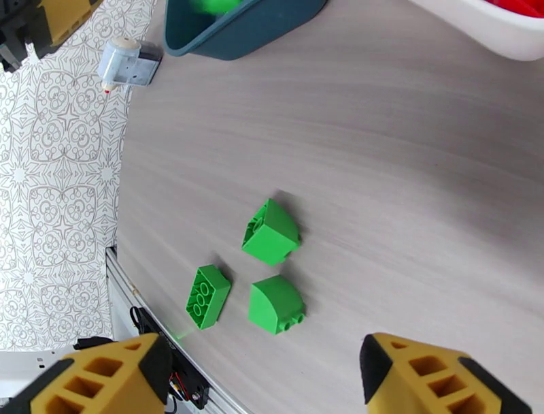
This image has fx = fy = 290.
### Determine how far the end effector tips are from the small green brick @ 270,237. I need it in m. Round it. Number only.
0.11

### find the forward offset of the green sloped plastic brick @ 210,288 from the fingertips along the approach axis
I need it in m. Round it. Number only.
0.14

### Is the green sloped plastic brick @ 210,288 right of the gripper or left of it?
left

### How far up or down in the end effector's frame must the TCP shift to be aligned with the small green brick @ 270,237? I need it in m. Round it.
down: 0.02

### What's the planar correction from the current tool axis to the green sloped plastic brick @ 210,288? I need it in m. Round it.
left: 0.06, then down: 0.10

